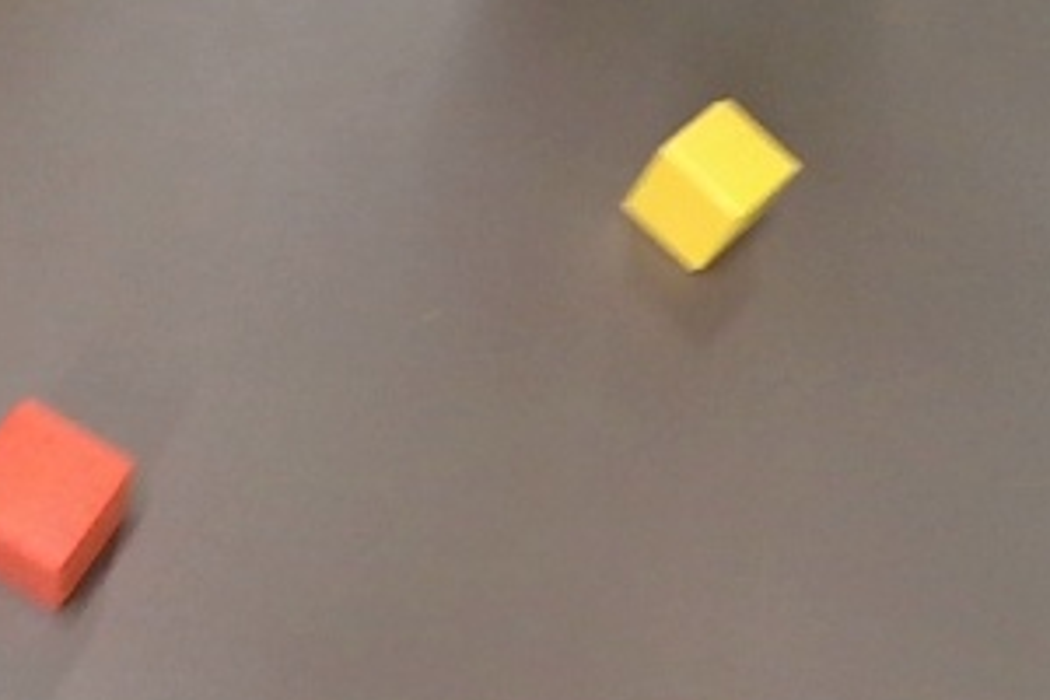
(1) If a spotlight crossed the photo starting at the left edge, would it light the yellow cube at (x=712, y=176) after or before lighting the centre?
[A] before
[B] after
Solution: [B] after
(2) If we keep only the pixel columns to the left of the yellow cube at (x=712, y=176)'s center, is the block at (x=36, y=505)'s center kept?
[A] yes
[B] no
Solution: [A] yes
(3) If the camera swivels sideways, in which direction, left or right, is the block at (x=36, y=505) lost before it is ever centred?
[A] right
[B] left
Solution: [A] right
